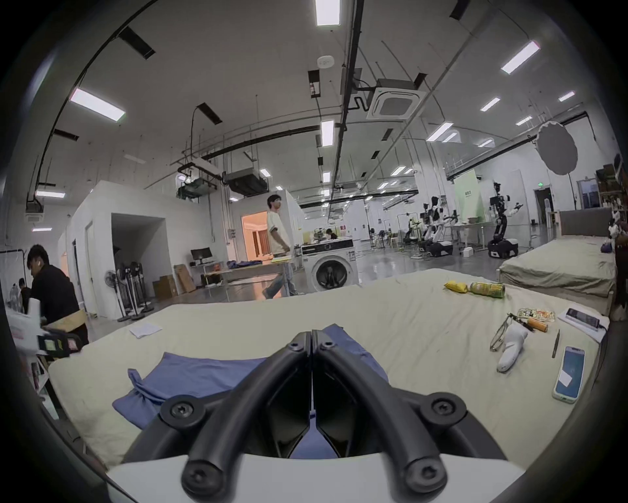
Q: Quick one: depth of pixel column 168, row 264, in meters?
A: Depth: 4.406 m.
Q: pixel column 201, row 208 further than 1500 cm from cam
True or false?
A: False
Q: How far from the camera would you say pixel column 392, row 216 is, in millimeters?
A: It's roughly 8047 mm from the lens.
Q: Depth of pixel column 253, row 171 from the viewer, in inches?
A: Somewhere near 215.9 in.
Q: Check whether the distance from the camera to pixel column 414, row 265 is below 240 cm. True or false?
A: False
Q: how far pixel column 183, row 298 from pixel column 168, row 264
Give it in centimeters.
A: Around 132.9 cm, point to point.
